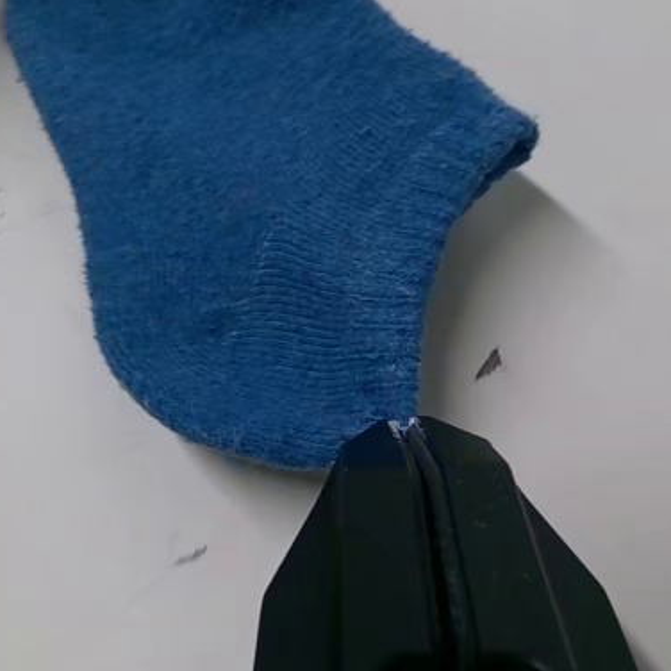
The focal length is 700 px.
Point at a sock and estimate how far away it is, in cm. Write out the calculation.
Location: (275, 156)
Edges: (84, 237), (512, 110)
Span in the image = √((512 − 84)² + (237 − 110)²) = 446 px
Physical span ≈ 8.7 cm
Depth = focal length × physical span ÷ span in the image = 700 × 8.7 ÷ 446 = 13.7 cm
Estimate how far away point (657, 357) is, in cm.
11.5
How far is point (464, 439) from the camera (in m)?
0.088
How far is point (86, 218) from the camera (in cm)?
14.5
